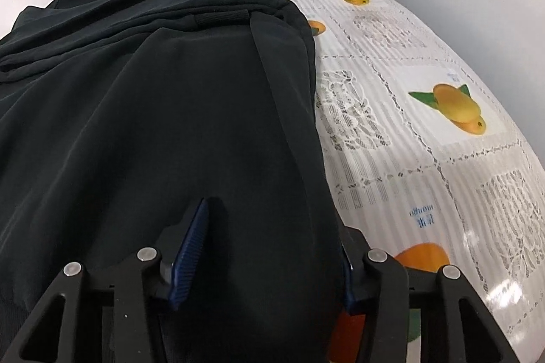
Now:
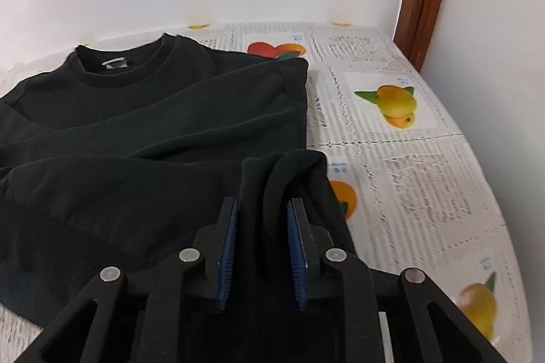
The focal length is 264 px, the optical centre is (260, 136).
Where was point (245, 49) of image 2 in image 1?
out of view
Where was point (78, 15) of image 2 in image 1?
out of view
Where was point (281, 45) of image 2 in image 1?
out of view
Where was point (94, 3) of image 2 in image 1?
out of view
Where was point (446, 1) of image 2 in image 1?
out of view
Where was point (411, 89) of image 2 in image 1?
out of view
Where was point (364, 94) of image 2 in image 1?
out of view
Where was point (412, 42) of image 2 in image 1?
out of view
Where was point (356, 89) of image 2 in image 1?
out of view
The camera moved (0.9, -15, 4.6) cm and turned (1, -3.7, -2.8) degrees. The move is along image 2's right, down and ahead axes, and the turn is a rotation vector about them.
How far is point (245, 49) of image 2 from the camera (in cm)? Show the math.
Match in image 1: out of view, so can't triangulate
Depth by eye ≈ 34.9 cm
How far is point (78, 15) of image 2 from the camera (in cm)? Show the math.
Match in image 1: out of view, so can't triangulate
Depth by eye ≈ 36.2 cm
